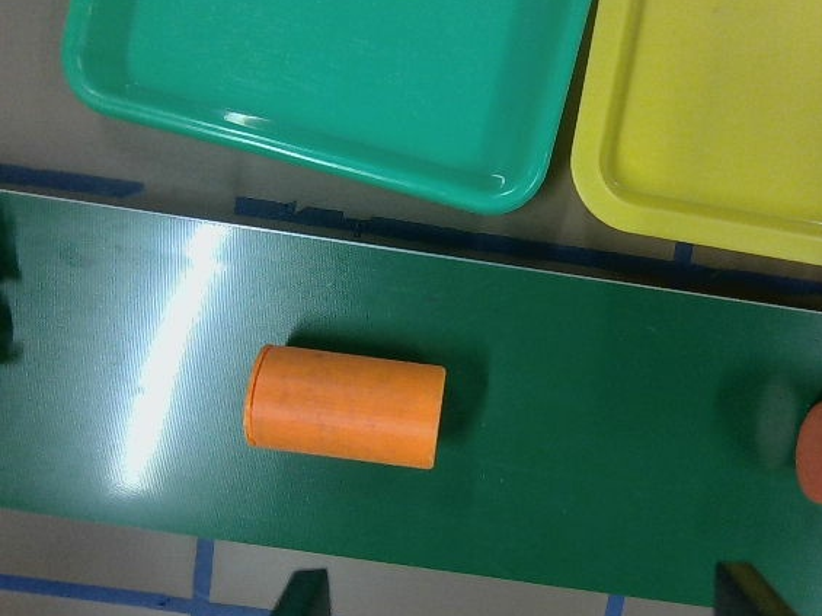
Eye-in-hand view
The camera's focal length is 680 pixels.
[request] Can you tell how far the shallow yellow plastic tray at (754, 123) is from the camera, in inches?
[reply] 14.3 in
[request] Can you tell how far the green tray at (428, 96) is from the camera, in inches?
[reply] 14.1 in
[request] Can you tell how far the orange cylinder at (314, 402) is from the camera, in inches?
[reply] 11.2 in
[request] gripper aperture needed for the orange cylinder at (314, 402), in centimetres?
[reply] 4.3 cm
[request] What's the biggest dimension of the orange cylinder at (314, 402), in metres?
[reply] 0.081 m
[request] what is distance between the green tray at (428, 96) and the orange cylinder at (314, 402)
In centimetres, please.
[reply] 17.7 cm
